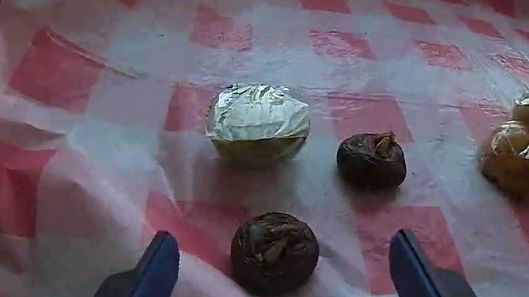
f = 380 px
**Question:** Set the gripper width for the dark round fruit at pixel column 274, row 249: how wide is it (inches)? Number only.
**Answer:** 1.5

